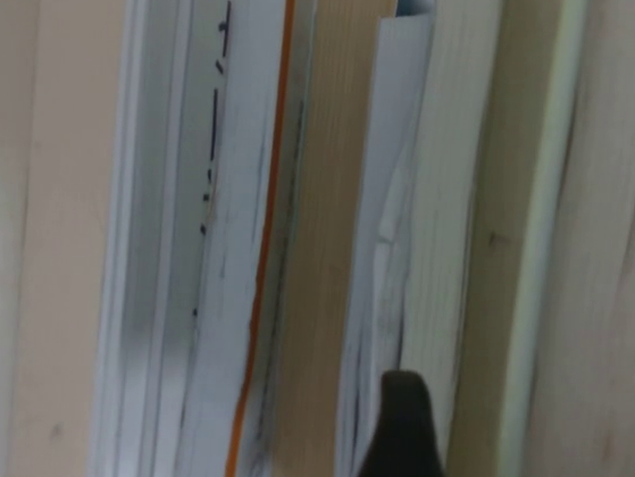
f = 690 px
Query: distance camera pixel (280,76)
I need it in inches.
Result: 6.9 in
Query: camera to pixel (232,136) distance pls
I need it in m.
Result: 0.174 m
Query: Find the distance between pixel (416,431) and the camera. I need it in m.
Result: 0.089 m
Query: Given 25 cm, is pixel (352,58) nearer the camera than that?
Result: Yes
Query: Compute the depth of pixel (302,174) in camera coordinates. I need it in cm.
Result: 19.3 cm
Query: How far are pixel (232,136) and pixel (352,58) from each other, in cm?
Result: 4.0 cm
